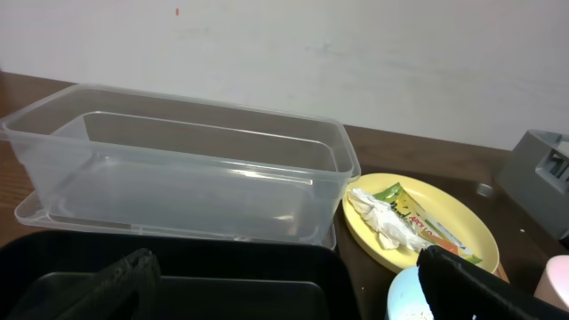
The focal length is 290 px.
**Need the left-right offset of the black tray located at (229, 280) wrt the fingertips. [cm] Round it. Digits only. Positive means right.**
-5

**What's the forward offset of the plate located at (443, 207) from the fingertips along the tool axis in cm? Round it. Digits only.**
26

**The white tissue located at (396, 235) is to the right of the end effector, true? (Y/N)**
Y.

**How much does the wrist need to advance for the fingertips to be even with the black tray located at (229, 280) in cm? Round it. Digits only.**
12

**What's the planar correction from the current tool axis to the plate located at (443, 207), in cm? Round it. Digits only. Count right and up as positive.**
(22, -16)

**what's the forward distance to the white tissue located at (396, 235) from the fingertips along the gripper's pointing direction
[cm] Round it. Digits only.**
18

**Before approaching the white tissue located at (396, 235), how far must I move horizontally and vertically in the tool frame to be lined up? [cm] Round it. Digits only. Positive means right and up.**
(12, -14)

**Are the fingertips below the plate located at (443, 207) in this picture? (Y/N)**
Y.

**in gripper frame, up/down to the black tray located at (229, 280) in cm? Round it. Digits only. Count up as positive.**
-14

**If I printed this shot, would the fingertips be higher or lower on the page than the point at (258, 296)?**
Higher.

